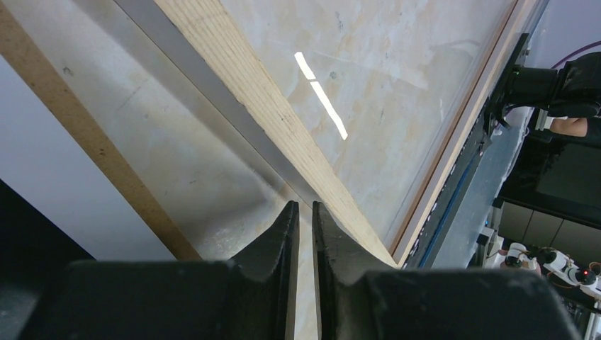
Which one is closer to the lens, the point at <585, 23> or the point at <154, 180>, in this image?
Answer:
The point at <154, 180>
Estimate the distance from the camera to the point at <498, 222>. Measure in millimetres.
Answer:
Roughly 973 millimetres
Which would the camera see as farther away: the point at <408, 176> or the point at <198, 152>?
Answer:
The point at <408, 176>
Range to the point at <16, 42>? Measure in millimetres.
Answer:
Roughly 70 millimetres
